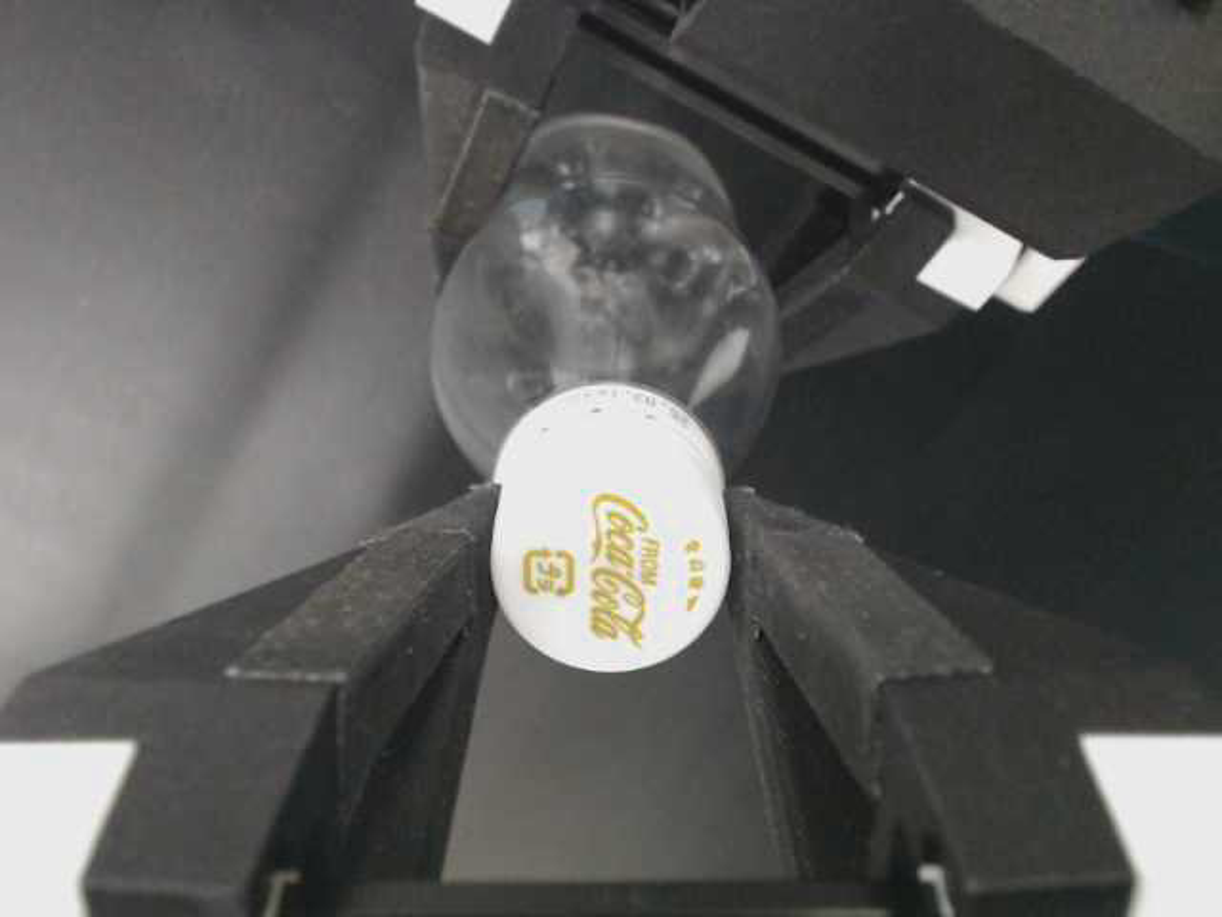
<question>Grasp planning: width of the bottle cap, in mm?</question>
<answer>28</answer>
